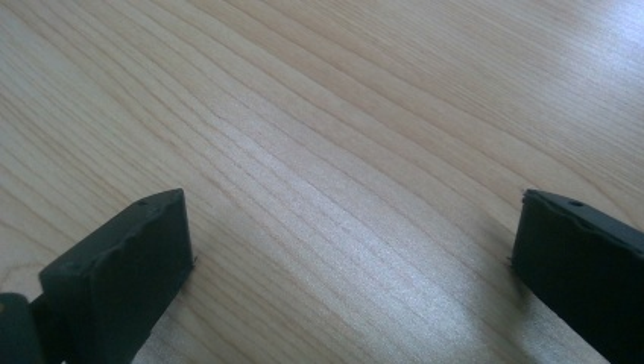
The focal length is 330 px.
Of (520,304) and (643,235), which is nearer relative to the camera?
(643,235)

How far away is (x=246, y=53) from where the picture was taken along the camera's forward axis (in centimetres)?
13.3

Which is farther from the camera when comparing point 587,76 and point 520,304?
point 587,76

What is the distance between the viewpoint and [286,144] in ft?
0.37

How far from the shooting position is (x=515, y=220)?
0.335ft

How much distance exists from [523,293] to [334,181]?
64 mm

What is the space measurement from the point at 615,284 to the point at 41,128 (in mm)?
169

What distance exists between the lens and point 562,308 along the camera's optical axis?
0.07 metres

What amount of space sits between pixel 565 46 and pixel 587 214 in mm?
102

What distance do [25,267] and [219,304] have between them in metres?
0.06

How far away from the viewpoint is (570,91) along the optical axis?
0.409ft

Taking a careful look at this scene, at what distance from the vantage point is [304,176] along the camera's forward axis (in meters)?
0.11

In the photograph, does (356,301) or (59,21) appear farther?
(59,21)

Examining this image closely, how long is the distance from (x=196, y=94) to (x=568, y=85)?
0.466ft

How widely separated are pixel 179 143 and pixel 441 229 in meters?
0.09

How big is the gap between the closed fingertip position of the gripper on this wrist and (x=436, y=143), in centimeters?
3.7

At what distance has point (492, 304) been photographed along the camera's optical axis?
0.301 ft

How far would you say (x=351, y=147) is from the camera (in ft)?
0.37

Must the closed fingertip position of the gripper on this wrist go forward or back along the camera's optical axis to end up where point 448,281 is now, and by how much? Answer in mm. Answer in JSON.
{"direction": "back", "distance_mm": 18}

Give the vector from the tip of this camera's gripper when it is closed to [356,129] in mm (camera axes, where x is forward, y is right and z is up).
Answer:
(4, 3, 25)

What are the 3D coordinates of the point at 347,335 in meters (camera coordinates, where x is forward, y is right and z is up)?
(0.088, 0.007, -0.041)

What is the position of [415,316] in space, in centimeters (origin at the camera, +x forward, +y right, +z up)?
(9.0, 2.6, -3.7)

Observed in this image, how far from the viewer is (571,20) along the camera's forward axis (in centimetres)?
14.2

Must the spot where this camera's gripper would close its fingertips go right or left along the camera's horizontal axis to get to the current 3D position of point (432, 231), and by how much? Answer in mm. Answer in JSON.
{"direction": "right", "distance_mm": 25}

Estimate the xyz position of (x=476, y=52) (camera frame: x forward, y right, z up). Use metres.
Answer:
(0.134, 0.063, 0.053)

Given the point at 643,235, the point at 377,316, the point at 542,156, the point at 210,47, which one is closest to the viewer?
the point at 643,235

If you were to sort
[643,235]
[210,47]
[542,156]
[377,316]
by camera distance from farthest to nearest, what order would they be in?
[210,47]
[542,156]
[377,316]
[643,235]
